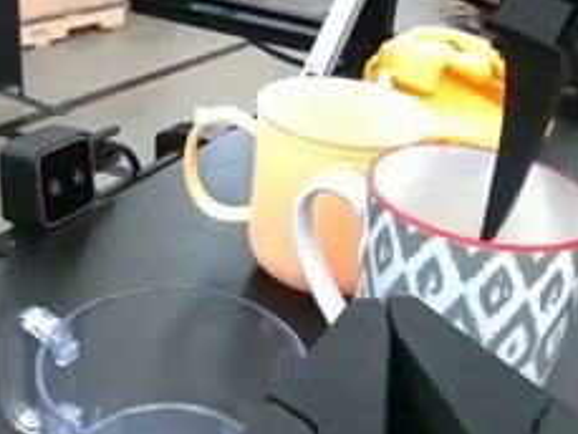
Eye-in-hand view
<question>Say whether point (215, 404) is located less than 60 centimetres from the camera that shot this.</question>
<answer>Yes.</answer>
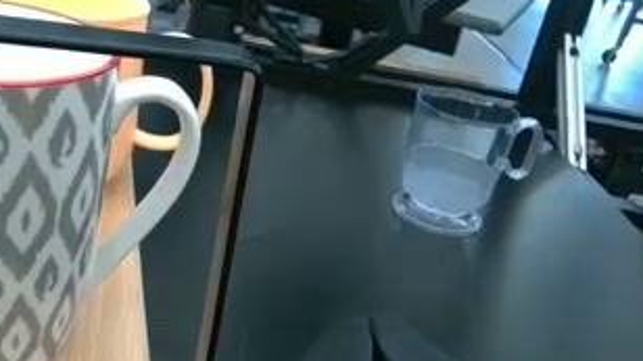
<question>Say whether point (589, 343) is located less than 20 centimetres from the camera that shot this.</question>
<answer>No.</answer>
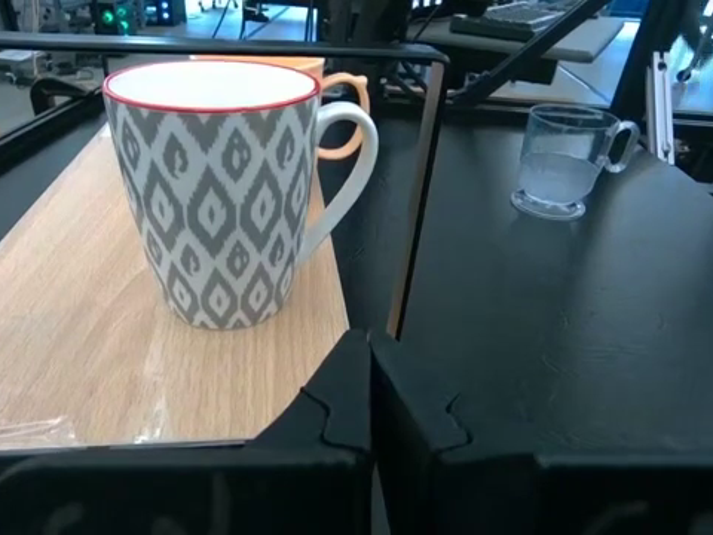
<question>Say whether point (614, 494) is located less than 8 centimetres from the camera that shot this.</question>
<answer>Yes.</answer>
